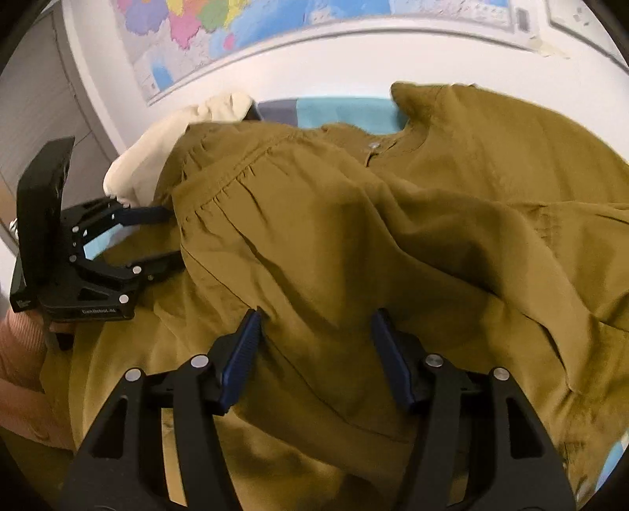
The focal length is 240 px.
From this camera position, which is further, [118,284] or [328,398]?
[118,284]

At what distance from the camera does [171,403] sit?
5.8 centimetres

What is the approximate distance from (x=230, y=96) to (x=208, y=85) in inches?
4.21

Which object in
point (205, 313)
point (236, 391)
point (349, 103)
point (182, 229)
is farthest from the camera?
point (349, 103)

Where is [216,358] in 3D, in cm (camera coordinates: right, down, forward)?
(-3.5, 3.7, 7.6)

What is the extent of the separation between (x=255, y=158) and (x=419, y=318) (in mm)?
147

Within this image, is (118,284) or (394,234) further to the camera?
(118,284)

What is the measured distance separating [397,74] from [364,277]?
25.0 cm

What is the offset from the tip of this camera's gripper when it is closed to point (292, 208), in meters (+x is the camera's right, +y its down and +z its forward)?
(-0.013, -0.062, 0.004)

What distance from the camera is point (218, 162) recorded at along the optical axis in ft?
0.574

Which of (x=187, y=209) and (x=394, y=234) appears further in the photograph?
(x=187, y=209)

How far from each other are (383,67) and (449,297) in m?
0.267

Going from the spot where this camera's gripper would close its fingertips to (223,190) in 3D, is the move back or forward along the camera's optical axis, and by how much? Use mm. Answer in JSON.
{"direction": "forward", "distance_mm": 32}

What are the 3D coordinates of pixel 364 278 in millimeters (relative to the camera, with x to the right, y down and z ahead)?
(23, 11, 109)

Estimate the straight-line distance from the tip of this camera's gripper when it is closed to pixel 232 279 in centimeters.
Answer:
5.2

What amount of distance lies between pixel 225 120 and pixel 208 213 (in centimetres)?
23.1

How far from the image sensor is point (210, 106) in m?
0.306

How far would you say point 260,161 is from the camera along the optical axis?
15.9 cm

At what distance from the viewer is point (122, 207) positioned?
185 mm

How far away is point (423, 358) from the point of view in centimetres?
7.1

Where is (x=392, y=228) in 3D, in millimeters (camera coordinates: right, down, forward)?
(36, -12, 109)

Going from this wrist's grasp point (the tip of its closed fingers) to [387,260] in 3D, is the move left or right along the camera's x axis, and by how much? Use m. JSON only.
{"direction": "right", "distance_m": 0.031}

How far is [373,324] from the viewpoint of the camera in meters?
0.101

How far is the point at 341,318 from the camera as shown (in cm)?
10.6

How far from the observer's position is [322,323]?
0.350ft

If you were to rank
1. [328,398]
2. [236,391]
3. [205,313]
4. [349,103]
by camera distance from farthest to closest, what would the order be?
1. [349,103]
2. [205,313]
3. [328,398]
4. [236,391]

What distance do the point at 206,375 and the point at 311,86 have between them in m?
0.352
